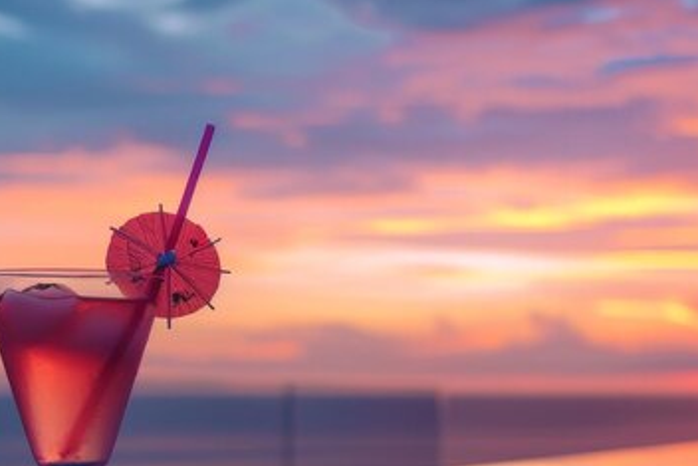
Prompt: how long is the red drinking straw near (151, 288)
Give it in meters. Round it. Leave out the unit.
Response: 0.17

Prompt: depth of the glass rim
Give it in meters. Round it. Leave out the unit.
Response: 1.03

